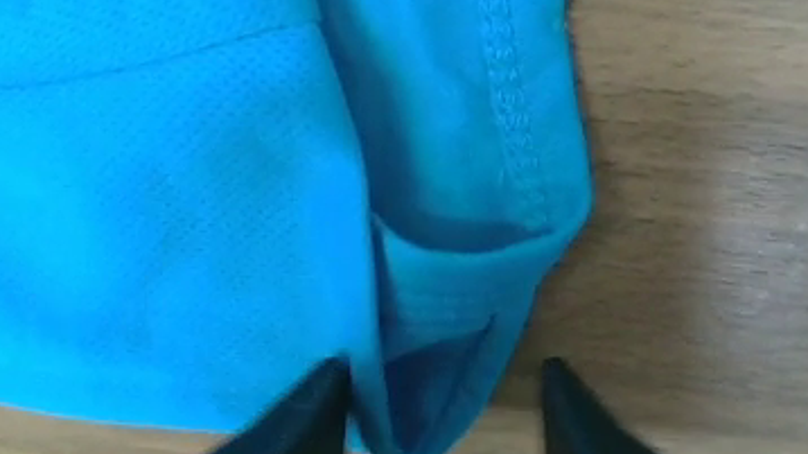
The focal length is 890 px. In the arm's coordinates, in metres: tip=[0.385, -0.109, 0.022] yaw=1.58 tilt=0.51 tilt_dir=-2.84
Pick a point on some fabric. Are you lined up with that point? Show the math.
Fabric: pixel (161, 86)
Spot straight below the gripper: (441, 373)
Error right in the picture ≈ -0.040 m
Error up in the picture ≈ 0.049 m
Picture right, in the arm's axes = (cos(yaw), sin(yaw)) = (cos(1.58), sin(1.58)) = (-0.009, 1.000)
Picture up, in the arm's axes = (-sin(yaw), cos(yaw)) = (-1.000, -0.009)
Move = error right × picture right + error up × picture up = -0.040 × (-0.009, 1.000) + 0.049 × (-1.000, -0.009) = (-0.049, -0.040) m
Target = tip + move = (0.385, -0.109) + (-0.049, -0.040) = (0.336, -0.149) m
Distance to move = √((-0.049)² + (-0.040)²) = 0.063 m
Lined up (within 0.02 m)? 0.063 ≥ 0.02, so no
